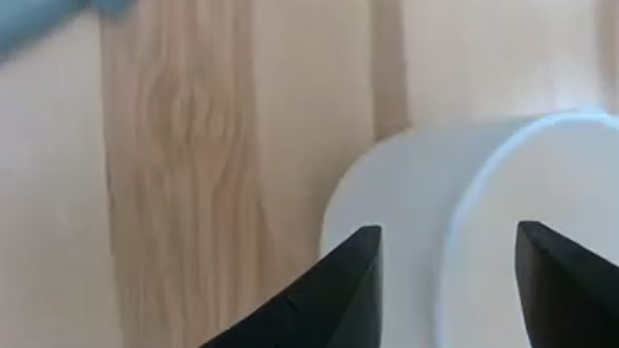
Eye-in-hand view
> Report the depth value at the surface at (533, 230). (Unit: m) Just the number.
0.097
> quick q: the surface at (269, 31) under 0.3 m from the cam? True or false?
true
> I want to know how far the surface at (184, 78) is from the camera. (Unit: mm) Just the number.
185
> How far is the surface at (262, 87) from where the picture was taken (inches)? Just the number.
7.6
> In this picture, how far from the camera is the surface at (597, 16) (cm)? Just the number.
24.8
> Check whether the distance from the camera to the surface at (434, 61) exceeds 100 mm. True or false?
true
